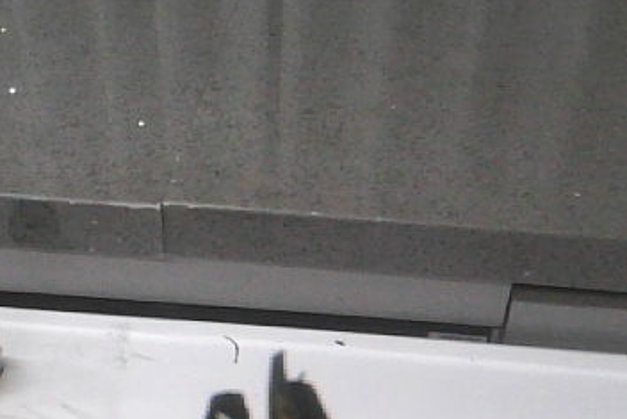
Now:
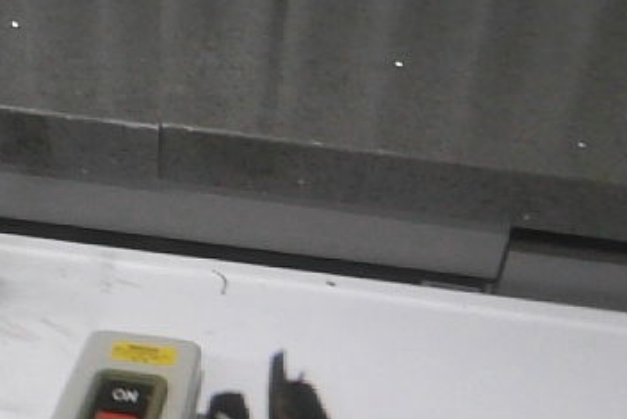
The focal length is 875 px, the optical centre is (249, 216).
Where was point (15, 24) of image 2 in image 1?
[12, 90]
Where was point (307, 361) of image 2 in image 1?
out of view
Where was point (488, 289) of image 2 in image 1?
[495, 337]
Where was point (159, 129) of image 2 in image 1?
[160, 208]
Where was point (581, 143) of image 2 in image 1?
[576, 193]
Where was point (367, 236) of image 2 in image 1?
[372, 293]
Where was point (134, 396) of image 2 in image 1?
out of view
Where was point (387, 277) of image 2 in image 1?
[394, 329]
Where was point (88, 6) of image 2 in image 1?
[84, 60]
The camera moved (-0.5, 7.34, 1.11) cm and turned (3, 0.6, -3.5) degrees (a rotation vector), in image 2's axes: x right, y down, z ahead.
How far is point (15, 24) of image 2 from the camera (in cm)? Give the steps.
Same point in image 1: (12, 90)
Lens distortion: small
With the camera's turn undone = (12, 90) rotated by (-3, -0.6, 3.5) degrees = (10, 122)
Disparity in y = 122 - 24 = 98 px
Pixels from centre = 122 - 216 = -94 px
Depth = (focal length × move down - pixels from centre × move ahead) / disparity = (875 × 7.34 - (-94) × 1.11) / 98 = (6422.5 - (-104.34)) / 98 = 6526.84 / 98 = 66.6 cm
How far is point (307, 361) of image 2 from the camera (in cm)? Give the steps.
Same point in image 1: out of view, so can't triangulate
Estimated depth ≈ 49.7 cm
